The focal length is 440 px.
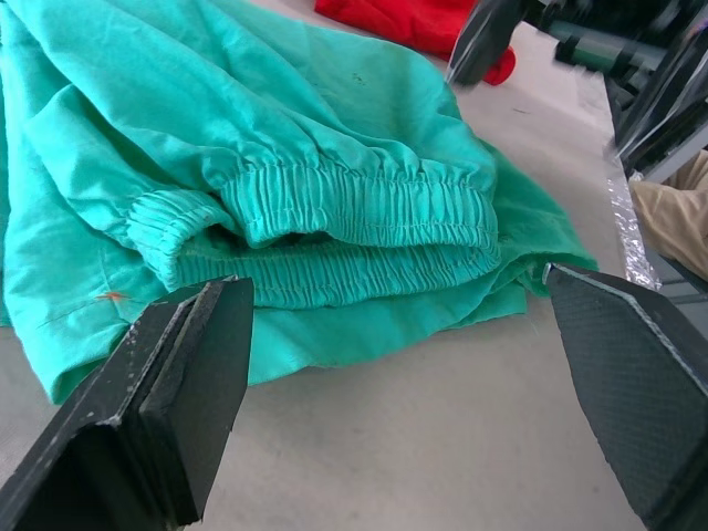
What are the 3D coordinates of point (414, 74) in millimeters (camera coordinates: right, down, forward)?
(27, -90, 206)

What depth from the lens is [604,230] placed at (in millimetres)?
286

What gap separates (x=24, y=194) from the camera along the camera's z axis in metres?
0.132

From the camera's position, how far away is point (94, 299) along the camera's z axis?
0.392 feet

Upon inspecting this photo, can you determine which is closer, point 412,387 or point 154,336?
point 154,336

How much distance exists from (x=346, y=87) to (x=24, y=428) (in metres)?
0.160

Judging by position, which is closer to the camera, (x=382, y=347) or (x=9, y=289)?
(x=9, y=289)

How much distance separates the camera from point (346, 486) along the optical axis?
0.427ft

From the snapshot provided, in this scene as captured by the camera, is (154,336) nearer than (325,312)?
Yes

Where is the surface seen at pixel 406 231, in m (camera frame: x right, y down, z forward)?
(0.017, -0.011, 0.148)

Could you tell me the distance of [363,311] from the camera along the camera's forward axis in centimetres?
15.9

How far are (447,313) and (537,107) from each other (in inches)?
11.52

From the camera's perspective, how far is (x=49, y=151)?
0.126 metres

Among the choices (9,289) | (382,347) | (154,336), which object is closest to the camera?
(154,336)

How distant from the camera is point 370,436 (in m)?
0.142

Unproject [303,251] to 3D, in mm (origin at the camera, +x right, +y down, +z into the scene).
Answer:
(-18, -5, 150)

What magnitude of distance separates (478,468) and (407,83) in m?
0.164

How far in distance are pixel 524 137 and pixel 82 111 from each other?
0.298m

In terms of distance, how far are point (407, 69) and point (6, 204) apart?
0.170 meters

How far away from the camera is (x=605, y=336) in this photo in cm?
7.7

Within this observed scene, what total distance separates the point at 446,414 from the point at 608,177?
0.916ft

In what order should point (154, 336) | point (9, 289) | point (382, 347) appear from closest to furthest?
1. point (154, 336)
2. point (9, 289)
3. point (382, 347)

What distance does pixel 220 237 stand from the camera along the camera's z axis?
0.134m
